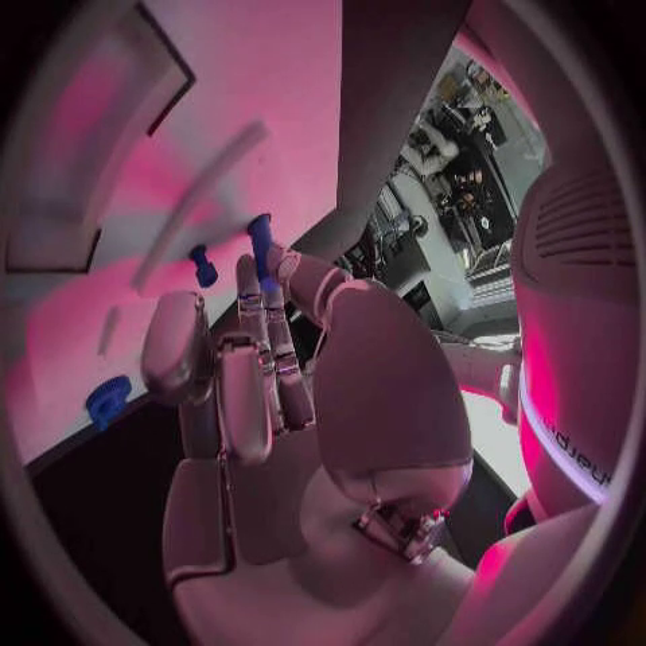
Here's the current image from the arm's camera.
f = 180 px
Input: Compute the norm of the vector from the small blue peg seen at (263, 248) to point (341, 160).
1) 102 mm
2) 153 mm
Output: 1)
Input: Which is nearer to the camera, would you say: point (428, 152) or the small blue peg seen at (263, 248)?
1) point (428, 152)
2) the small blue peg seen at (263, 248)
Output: 2)
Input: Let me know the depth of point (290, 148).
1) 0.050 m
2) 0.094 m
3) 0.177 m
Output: 2)
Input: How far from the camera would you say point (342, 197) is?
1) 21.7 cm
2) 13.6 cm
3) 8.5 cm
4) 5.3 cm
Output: 1)
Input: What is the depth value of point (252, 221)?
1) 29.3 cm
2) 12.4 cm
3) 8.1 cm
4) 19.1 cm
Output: 2)
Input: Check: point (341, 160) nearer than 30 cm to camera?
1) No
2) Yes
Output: 2)
